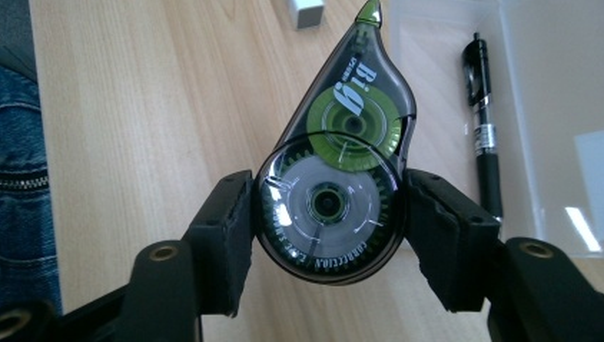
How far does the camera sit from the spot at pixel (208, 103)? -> 19.2 centimeters
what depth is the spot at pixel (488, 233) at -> 6.8 centimeters
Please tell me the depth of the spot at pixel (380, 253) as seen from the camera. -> 9.1 centimeters
